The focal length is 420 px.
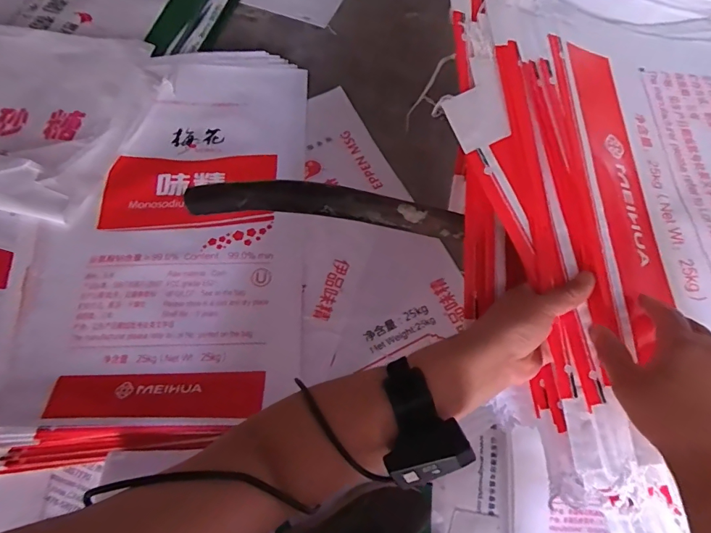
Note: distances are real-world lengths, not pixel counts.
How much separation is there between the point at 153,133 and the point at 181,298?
0.422m

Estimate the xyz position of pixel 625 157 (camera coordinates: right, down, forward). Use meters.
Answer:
(0.301, -0.122, 0.466)

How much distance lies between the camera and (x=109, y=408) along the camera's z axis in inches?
28.87

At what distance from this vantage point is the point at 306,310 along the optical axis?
84.4 centimetres

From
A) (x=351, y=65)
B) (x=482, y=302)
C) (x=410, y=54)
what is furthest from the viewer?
(x=410, y=54)

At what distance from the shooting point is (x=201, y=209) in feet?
1.408

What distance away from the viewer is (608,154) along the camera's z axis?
17.81 inches

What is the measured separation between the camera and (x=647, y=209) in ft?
1.496

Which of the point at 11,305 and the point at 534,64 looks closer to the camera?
the point at 534,64

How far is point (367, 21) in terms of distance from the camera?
1171mm

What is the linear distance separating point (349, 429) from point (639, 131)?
1.536 feet

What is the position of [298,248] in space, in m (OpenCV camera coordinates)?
(-0.121, -0.039, 0.883)

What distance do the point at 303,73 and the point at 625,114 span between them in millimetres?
801

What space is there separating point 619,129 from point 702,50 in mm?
235

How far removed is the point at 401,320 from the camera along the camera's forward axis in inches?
33.33

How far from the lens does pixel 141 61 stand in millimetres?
1011

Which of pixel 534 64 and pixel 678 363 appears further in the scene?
pixel 534 64

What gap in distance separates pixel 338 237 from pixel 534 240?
1.679 ft

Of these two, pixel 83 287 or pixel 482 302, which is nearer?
pixel 482 302

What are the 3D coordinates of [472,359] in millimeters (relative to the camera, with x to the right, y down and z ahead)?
(106, 85, 380)

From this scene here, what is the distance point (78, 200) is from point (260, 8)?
73.7cm

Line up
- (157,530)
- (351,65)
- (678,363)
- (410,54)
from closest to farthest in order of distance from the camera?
(157,530) → (678,363) → (351,65) → (410,54)

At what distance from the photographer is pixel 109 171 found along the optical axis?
3.043 feet
